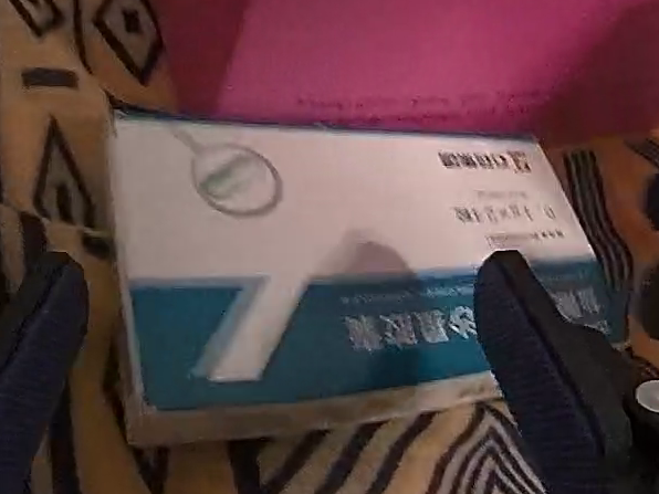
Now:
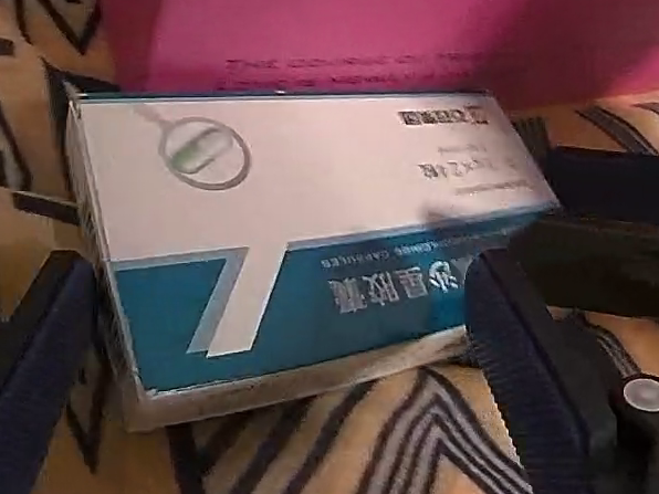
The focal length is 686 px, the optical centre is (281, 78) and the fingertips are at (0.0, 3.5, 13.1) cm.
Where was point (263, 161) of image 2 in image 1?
[294, 192]
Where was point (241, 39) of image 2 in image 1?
[313, 79]
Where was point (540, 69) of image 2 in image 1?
[595, 104]
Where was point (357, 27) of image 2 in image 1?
[426, 67]
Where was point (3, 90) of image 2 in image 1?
[66, 123]
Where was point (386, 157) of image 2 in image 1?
[421, 196]
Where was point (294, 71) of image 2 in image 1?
[360, 110]
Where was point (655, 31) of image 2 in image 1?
out of view
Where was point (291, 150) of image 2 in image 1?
[323, 183]
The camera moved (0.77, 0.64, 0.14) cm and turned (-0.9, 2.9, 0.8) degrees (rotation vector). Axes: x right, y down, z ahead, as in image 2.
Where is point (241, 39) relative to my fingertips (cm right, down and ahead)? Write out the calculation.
In image 1: (313, 79)
Lens distortion: small
Corrected for the turn = (313, 79) rotated by (0.9, -2.9, -0.8) degrees = (278, 68)
Disparity in x = 278 - 241 = 37 px
Pixels from centre = 278 - 281 = -3 px
Depth = (focal length × move right - pixels from centre × move ahead) / disparity = (686 × 0.77 - (-3) × 0.14) / 37 = (528.22 - (-0.42)) / 37 = 528.64 / 37 = 14.3 cm
Right of the camera = (x - centre x) × depth / focal length = (241 - 281) × 14.3 / 686 = -0.8 cm
Down from the camera = (y - centre y) × depth / focal length = (39 - 78) × 14.3 / 686 = -0.8 cm
From the fingertips = (right, down, depth) - fingertips = (-0.8, -0.8, 14.3) - (0.0, 3.5, 13.1) = (-0.8, -4.3, 1.2) cm
Between the fingers? no
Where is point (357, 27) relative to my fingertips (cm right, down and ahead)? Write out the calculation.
In image 1: (426, 67)
Lens distortion: small
Corrected for the turn = (426, 67) rotated by (0.9, -2.9, -0.8) degrees = (390, 55)
Disparity in x = 390 - 357 = 33 px
Pixels from centre = 390 - 281 = 109 px
Depth = (focal length × move right - pixels from centre × move ahead) / disparity = (686 × 0.77 - 109 × 0.14) / 33 = (528.22 - 15.26) / 33 = 512.96 / 33 = 15.5 cm
Right of the camera = (x - centre x) × depth / focal length = (357 - 281) × 15.5 / 686 = 1.7 cm
Down from the camera = (y - centre y) × depth / focal length = (27 - 78) × 15.5 / 686 = -1.2 cm
From the fingertips = (right, down, depth) - fingertips = (1.7, -1.2, 15.5) - (0.0, 3.5, 13.1) = (1.7, -4.7, 2.4) cm
Between the fingers? no
